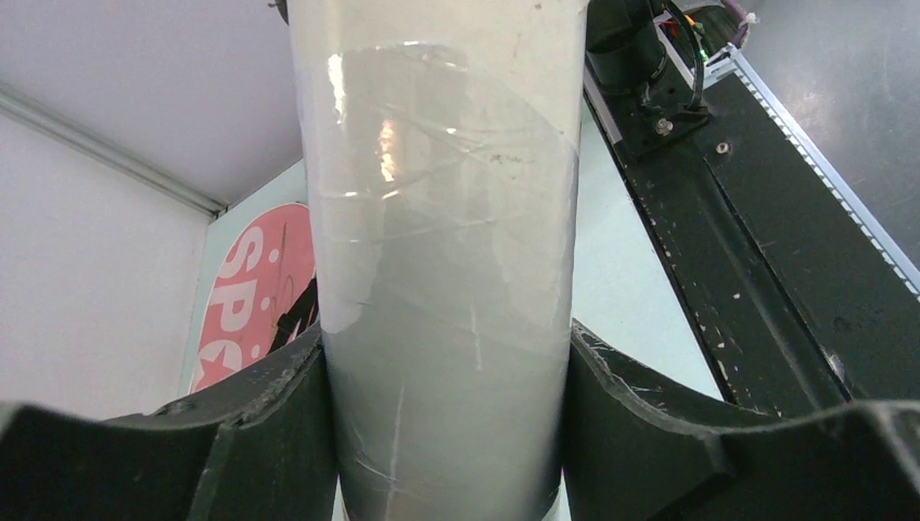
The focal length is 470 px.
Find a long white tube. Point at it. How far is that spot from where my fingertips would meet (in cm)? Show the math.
Where the fingertips would meet: at (455, 317), depth: about 14.9 cm
Long white tube: at (438, 80), depth: about 7.1 cm
Forward = object depth - fingertip depth = 7.1 - 14.9 = -7.8 cm
Right of the fingertips: about -0.1 cm
Down from the fingertips: about -4.5 cm
Distance = sqrt(forward^2 + right^2 + down^2) = sqrt((-7.8)^2 + (-0.1)^2 + (-4.5)^2) = 9.0 cm
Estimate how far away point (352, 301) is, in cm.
8.6
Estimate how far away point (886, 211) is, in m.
0.31
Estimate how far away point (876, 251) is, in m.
0.30
